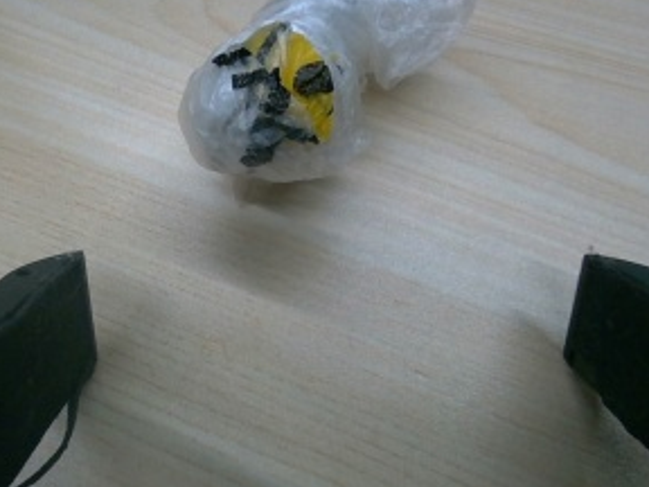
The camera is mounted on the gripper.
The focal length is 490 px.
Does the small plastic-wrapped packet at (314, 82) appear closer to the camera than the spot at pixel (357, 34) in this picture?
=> Yes
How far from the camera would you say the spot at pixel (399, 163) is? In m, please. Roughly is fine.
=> 0.12 metres
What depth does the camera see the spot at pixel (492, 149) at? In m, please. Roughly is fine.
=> 0.12 metres
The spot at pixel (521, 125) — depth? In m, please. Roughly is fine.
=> 0.13 metres
